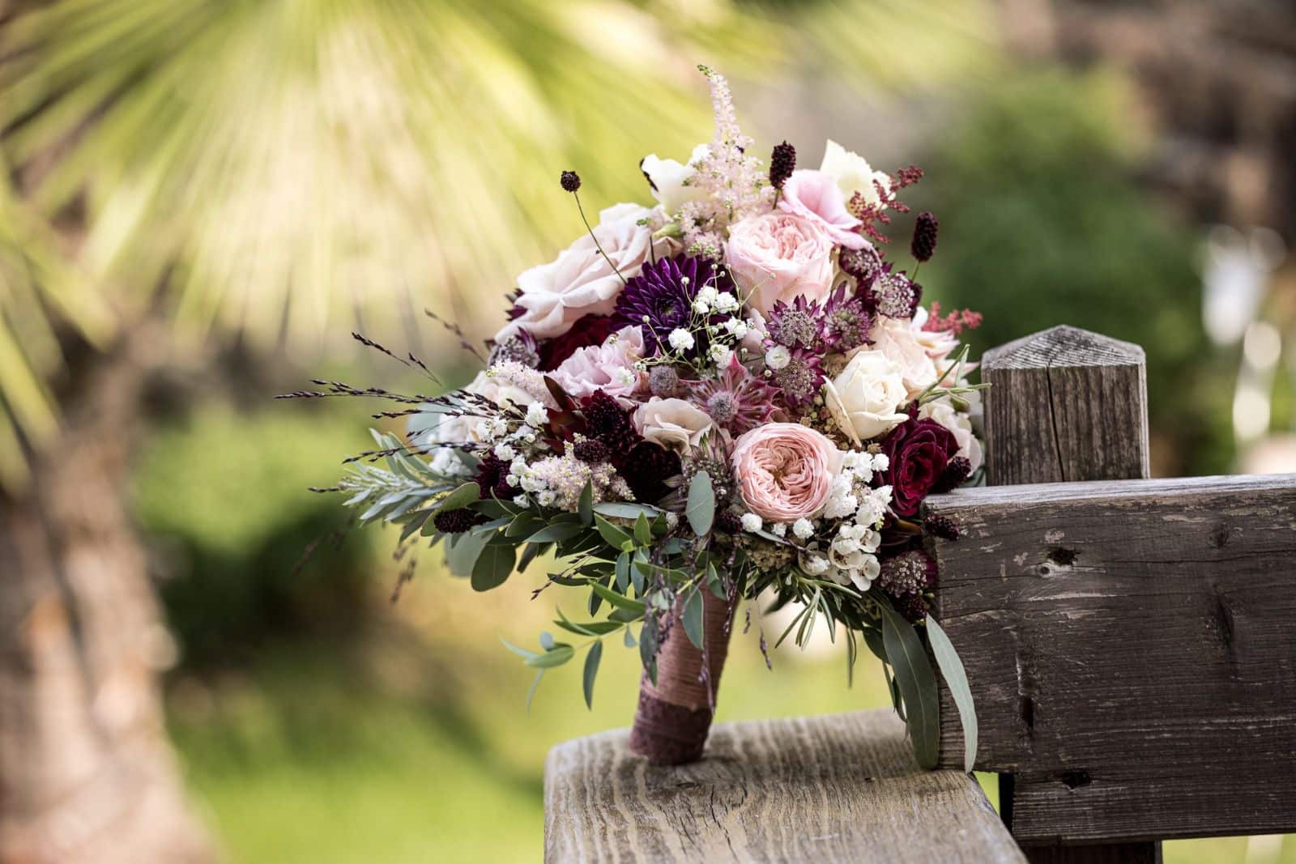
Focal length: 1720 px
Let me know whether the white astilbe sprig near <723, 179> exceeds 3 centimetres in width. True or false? True
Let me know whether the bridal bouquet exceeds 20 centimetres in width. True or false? True
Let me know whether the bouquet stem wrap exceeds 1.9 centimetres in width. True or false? True
